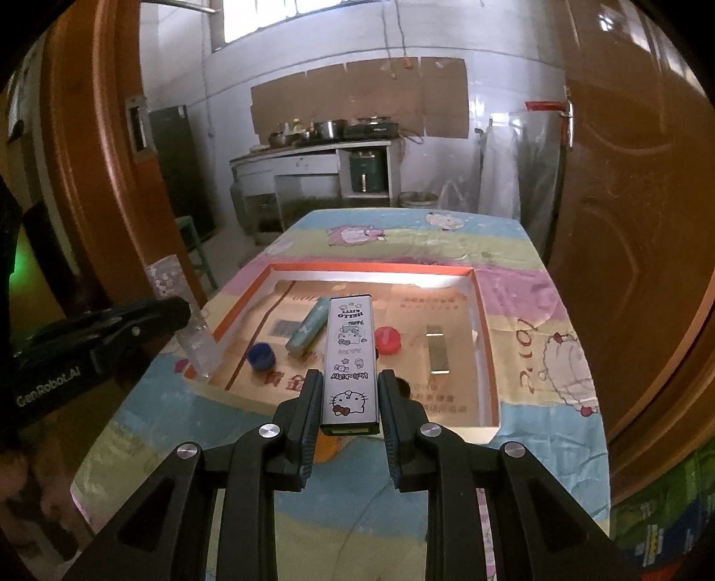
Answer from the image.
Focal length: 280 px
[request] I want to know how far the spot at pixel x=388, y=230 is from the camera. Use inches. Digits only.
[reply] 21.3
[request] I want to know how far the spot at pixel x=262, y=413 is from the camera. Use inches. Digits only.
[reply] 9.1
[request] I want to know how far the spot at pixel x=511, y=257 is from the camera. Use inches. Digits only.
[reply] 16.6
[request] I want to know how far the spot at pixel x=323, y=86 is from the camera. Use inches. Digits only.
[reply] 65.3
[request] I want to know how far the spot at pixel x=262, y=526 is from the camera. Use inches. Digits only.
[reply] 1.7
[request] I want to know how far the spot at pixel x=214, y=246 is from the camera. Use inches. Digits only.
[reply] 91.9
